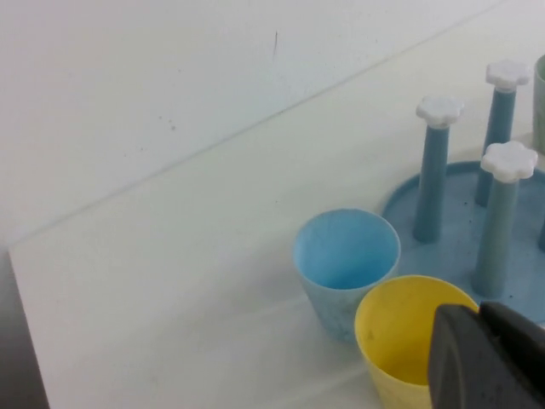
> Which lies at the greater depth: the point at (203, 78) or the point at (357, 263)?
Probably the point at (203, 78).
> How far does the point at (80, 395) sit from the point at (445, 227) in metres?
approx 0.358 m
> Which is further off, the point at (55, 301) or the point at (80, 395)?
The point at (55, 301) sits farther back.
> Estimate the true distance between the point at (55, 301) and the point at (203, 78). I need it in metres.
0.288 m
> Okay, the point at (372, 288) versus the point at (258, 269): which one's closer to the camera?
The point at (372, 288) is nearer the lens.
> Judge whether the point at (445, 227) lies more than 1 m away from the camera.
no
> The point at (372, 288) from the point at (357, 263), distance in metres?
Just about 0.066 m.
